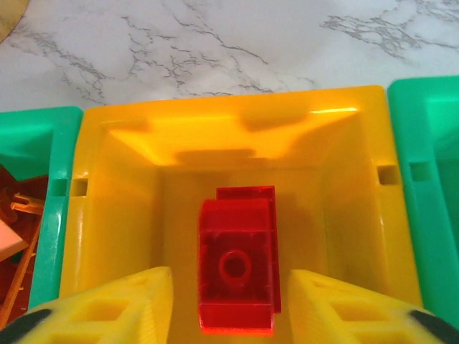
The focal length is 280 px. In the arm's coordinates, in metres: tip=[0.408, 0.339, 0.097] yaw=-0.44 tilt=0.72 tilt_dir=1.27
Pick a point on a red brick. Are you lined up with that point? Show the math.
Red brick: at (237, 265)
Where the gripper would land if lowered straight down: (239, 276)
Gap right in the image ≈ -0.001 m
Gap up in the image ≈ 0.005 m
Image right, in the arm's axes = (cos(yaw), sin(yaw)) = (cos(-0.44), sin(-0.44)) = (0.905, -0.426)
Image up, in the arm's axes = (-sin(yaw), cos(yaw)) = (0.426, 0.905)
Move = gap right × image right + gap up × image up = -0.001 × (0.905, -0.426) + 0.005 × (0.426, 0.905) = (0.001, 0.005) m
Goal = tip + move = (0.408, 0.339) + (0.001, 0.005) = (0.409, 0.344) m
Length of the move = √(0.001² + 0.005²) = 0.005 m
Lined up (within 0.02 m)? 0.005 < 0.02, so yes
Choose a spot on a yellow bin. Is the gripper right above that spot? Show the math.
Yellow bin: at (237, 118)
Where the gripper would land if lowered straight down: (239, 276)
Gap right in the image ≈ 0.003 m
Gap up in the image ≈ 0.060 m
Image right, in the arm's axes = (cos(yaw), sin(yaw)) = (cos(-0.44), sin(-0.44)) = (0.905, -0.426)
Image up, in the arm's axes = (-sin(yaw), cos(yaw)) = (0.426, 0.905)
Move = gap right × image right + gap up × image up = 0.003 × (0.905, -0.426) + 0.060 × (0.426, 0.905) = (0.028, 0.053) m
Goal = tip + move = (0.408, 0.339) + (0.028, 0.053) = (0.436, 0.392) m
Length of the move = √(0.028² + 0.053²) = 0.060 m
Lined up (within 0.02 m)? 0.060 ≥ 0.02, so no
